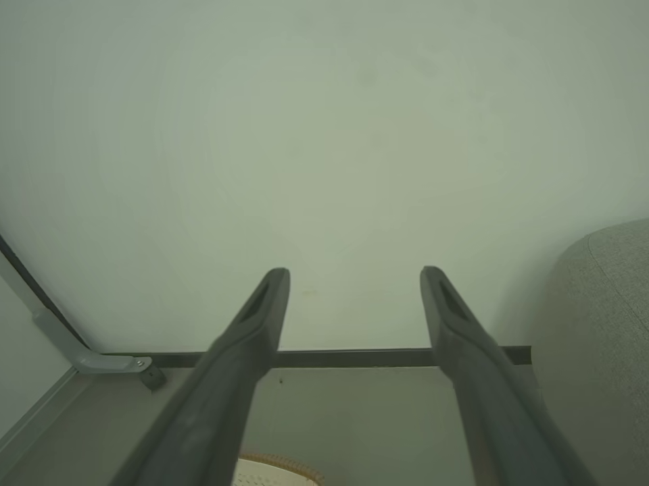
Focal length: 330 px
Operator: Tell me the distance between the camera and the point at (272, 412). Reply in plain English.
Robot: Looks like 641mm.
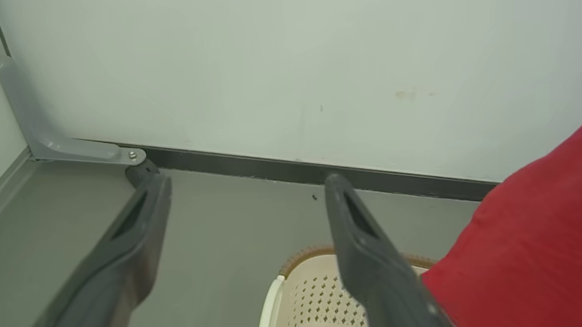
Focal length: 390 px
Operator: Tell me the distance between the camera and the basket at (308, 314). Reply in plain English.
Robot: Looks like 512mm.
